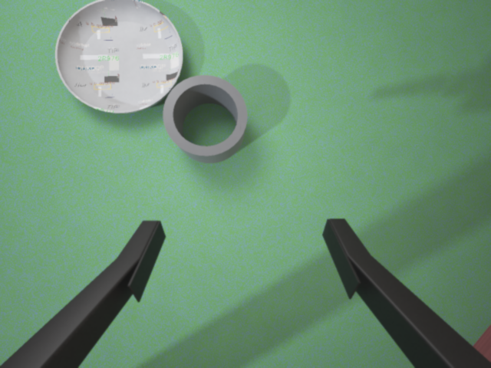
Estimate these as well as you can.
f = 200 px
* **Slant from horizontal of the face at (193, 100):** 90°
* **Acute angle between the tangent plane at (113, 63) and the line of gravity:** 90°
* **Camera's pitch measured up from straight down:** 6°
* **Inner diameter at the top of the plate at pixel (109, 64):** 0.157 m
